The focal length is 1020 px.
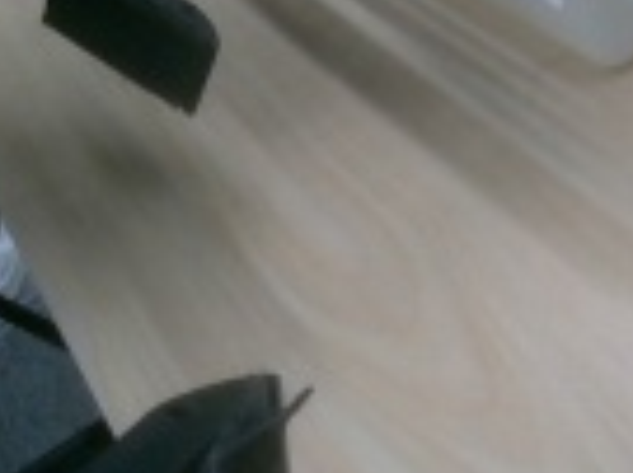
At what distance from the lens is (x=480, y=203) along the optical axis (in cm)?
23.0

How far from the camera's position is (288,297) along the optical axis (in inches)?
9.40

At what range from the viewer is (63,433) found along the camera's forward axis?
123.5cm

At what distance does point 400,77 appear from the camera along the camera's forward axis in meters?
0.275

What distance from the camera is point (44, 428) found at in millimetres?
1254

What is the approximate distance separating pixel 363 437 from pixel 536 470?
0.126 feet

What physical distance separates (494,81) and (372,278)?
0.064 m

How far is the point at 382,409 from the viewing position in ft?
0.668

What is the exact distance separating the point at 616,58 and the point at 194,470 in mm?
180

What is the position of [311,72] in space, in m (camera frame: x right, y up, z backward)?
(0.000, 0.044, -0.295)

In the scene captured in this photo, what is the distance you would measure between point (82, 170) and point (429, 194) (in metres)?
0.115

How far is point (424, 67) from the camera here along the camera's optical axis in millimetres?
274

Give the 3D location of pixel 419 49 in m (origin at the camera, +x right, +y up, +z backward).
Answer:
(0.028, 0.050, -0.280)

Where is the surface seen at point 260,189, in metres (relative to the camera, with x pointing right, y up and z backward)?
(-0.012, 0.011, -0.270)

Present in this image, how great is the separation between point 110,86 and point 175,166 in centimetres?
5.6

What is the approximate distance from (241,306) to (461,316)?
5.7cm

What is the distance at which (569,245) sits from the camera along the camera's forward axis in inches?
8.22

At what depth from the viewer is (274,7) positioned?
32.7 centimetres
